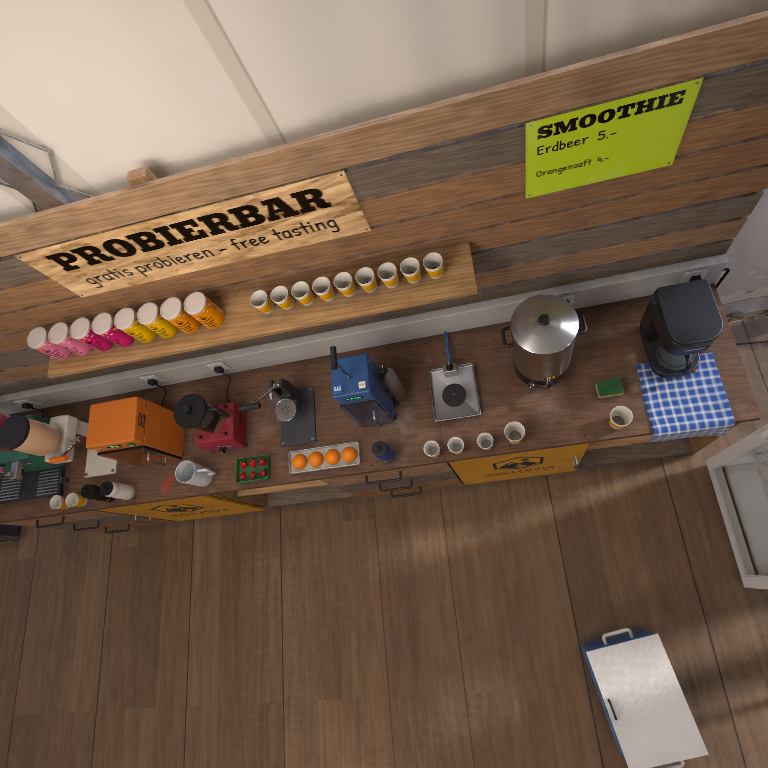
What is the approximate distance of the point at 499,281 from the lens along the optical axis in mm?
2085

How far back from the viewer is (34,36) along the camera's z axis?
1.150 metres

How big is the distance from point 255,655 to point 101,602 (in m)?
1.127

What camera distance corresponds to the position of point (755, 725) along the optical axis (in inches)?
93.30

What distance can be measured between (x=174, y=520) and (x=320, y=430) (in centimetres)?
145.6

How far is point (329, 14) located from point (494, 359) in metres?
1.468

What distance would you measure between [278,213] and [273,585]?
2.311 metres

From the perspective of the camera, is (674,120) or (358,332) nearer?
(674,120)

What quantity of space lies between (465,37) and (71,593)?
3.799 metres

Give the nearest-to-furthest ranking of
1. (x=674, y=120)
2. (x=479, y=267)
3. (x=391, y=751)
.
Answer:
(x=674, y=120), (x=479, y=267), (x=391, y=751)

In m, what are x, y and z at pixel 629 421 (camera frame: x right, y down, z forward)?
(0.938, 0.143, 2.012)

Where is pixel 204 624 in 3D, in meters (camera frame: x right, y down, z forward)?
(-1.070, 1.433, 3.140)

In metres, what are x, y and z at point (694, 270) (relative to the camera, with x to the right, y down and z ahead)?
(1.213, -0.444, 2.059)

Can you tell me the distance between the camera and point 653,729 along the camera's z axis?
2.208m

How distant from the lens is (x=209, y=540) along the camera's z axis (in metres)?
3.305

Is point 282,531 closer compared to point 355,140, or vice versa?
point 355,140

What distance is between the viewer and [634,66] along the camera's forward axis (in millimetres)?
1227

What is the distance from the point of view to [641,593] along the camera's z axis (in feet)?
8.667

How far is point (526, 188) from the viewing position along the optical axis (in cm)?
158.1

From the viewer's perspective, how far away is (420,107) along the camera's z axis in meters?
1.296

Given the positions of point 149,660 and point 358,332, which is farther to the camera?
point 149,660

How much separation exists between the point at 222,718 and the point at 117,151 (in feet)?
9.588

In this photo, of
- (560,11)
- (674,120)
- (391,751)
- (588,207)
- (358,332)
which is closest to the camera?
(560,11)
